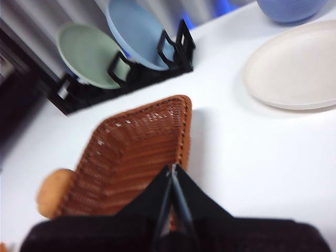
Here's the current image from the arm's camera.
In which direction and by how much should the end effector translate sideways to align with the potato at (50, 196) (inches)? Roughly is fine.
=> 8 inches left.
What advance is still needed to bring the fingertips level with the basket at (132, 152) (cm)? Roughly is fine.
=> 28 centimeters.
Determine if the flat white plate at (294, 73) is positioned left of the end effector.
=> Nope.
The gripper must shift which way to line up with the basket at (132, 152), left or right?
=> Left.
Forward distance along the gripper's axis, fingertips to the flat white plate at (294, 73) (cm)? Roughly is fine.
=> 28 centimeters.
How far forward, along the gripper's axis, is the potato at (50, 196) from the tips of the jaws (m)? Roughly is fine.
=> 0.21 meters.
